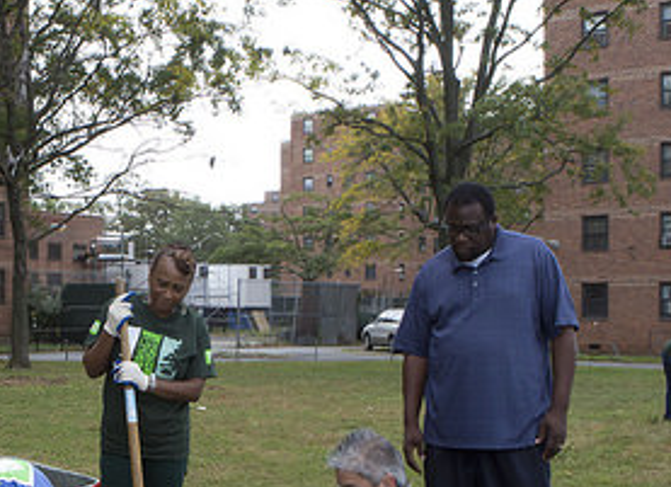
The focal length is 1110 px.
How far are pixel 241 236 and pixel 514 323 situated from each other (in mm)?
74323

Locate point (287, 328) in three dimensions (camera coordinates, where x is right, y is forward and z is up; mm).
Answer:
(-2038, 46399, -3545)

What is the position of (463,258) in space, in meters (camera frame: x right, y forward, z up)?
(0.54, 4.88, -0.07)

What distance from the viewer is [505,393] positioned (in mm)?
4745

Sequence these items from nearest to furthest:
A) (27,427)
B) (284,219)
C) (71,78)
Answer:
(27,427) → (71,78) → (284,219)

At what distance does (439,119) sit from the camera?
27.1 metres

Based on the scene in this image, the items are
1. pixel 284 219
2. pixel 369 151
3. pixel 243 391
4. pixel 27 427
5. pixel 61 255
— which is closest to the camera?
pixel 27 427

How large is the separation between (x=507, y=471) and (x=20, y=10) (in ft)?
65.7

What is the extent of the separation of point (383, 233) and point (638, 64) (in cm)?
1397

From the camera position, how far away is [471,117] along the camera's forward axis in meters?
25.2

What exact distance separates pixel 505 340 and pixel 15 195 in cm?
2090

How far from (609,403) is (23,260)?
43.4 ft

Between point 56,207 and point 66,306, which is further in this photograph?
point 66,306

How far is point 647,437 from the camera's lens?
44.6 feet

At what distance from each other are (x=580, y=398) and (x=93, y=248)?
35.9 metres

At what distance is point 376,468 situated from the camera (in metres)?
3.86

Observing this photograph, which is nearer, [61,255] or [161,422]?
[161,422]

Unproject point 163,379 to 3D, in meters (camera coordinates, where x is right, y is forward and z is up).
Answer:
(-0.78, 4.98, -0.62)

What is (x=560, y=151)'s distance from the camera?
26529mm

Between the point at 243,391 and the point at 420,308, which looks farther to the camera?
the point at 243,391

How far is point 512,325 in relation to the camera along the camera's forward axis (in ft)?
15.8

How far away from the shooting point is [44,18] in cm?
2337

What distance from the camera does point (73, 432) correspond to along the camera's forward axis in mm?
12672
